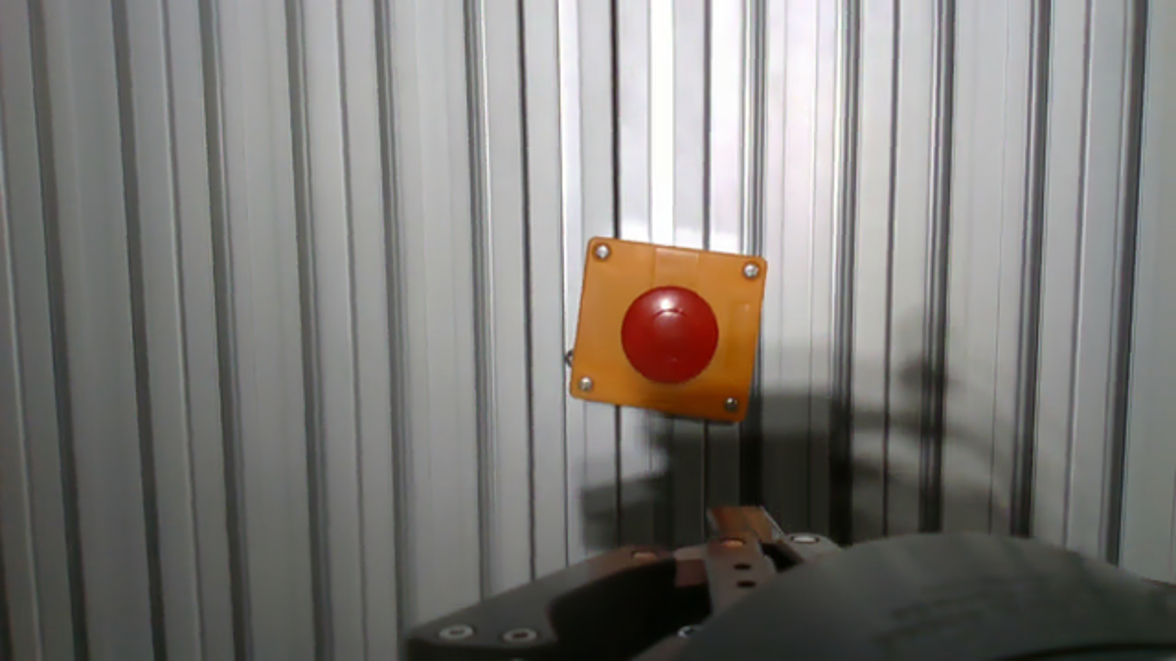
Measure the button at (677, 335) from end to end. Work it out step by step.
True span ~ 3.9 cm
Endpoints: (621, 335), (717, 335)
Span in pixels = 717 - 621 = 96 px
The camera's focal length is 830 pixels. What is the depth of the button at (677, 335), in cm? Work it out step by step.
Depth = focal length * true span / span in pixels = 830 * 3.9 / 96 = 33.7 cm
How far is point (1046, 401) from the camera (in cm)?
41.2
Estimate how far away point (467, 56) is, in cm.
41.2
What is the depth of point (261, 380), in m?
0.433
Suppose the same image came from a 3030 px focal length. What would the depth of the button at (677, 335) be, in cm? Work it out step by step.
Depth = focal length * true span / span in pixels = 3030 * 3.9 / 96 = 123.1 cm
